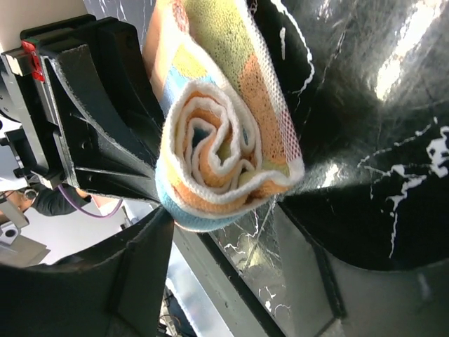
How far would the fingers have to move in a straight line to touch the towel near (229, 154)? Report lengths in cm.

Approximately 5.3 centimeters

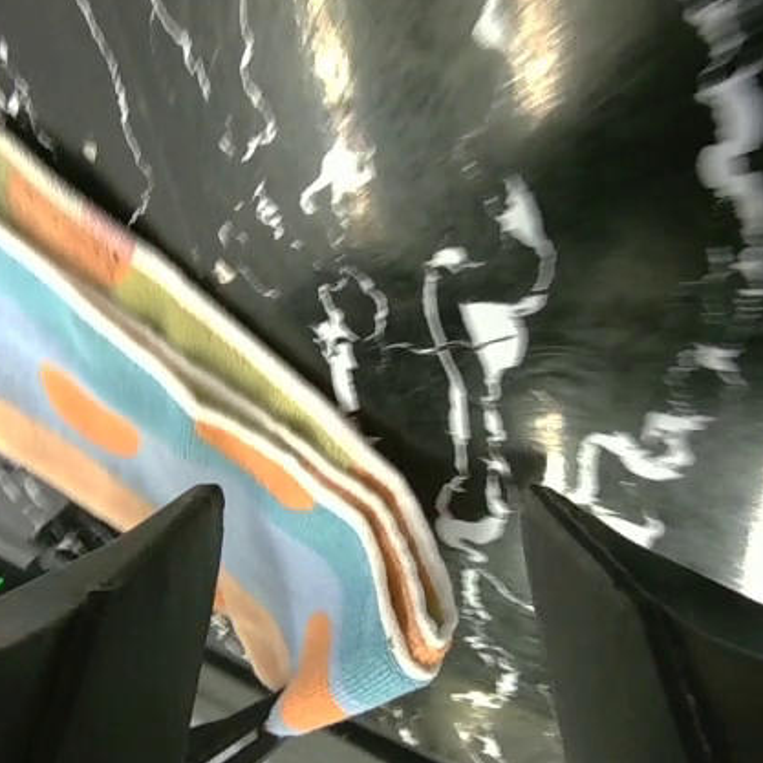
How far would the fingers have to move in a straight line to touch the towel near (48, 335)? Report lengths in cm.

Approximately 14.2 centimeters

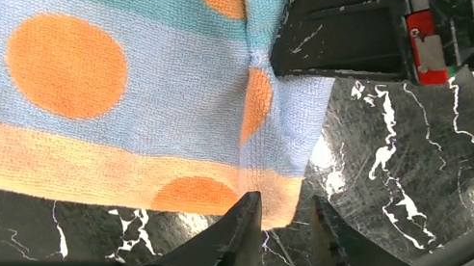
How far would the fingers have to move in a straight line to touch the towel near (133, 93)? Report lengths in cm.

Approximately 8.4 centimeters

